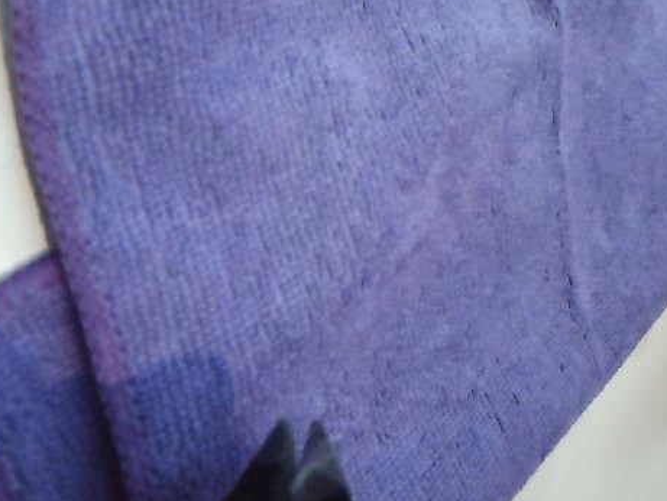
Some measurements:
Compared with the jaws, the cloth at (387, 151) is off to the right.
The camera is separated from the cloth at (387, 151) by 0.156 meters.
